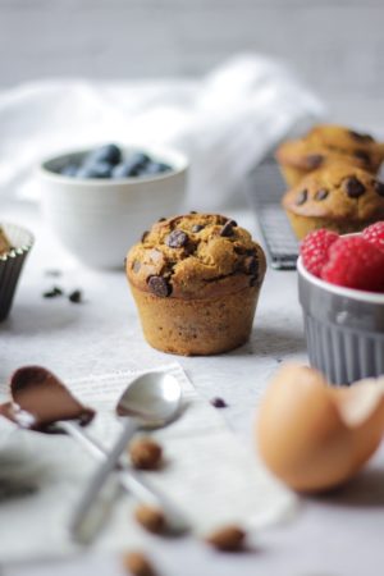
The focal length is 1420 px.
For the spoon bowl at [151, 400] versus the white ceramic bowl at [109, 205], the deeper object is the white ceramic bowl.
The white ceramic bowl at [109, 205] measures 87 mm across.
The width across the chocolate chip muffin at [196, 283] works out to 72 mm.
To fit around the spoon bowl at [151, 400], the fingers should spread 32 mm.
